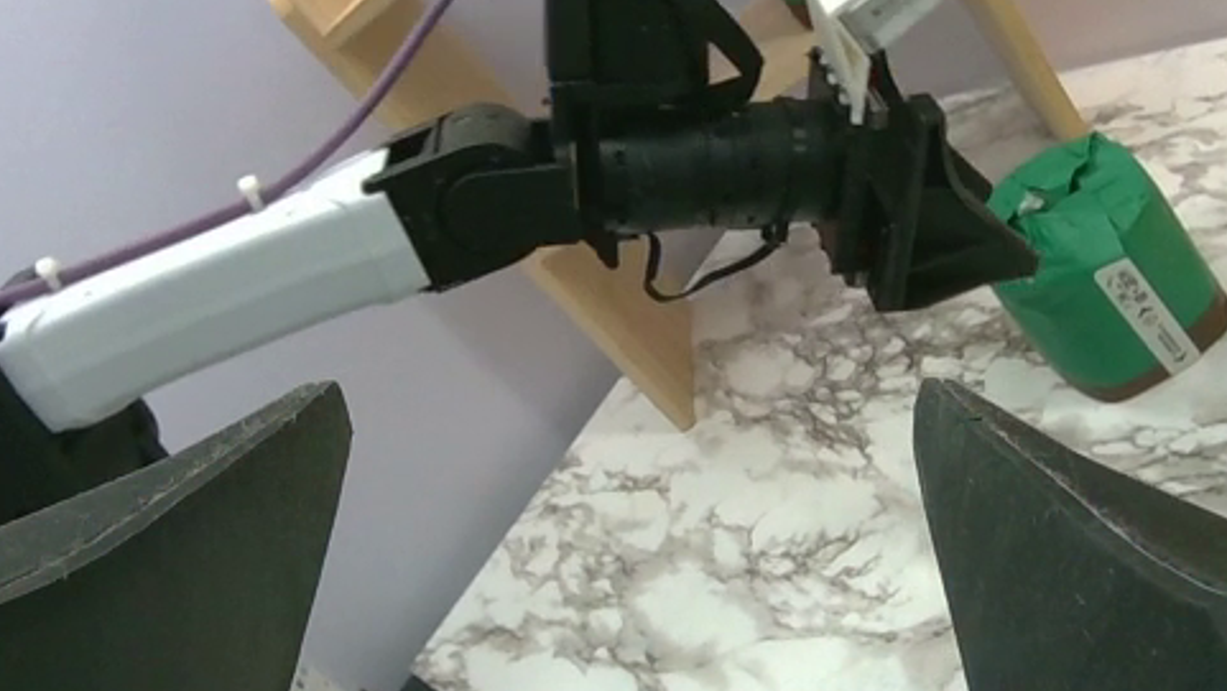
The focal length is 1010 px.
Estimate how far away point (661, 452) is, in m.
0.861
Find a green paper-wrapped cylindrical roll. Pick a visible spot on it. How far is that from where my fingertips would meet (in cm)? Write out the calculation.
Where the fingertips would meet: pixel (623, 408), depth ≈ 14.9 cm
Green paper-wrapped cylindrical roll: pixel (1121, 307), depth ≈ 53.3 cm
Ahead = object depth - fingertip depth = 53.3 - 14.9 = 38.4 cm
Right of the fingertips ≈ 25.0 cm
Down from the fingertips ≈ -0.3 cm
Straight-line distance = √(ahead² + right² + down²) = √(38.4² + 25.0² + (-0.3)²) = 45.8 cm
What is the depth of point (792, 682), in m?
0.592
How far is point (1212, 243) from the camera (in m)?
0.624
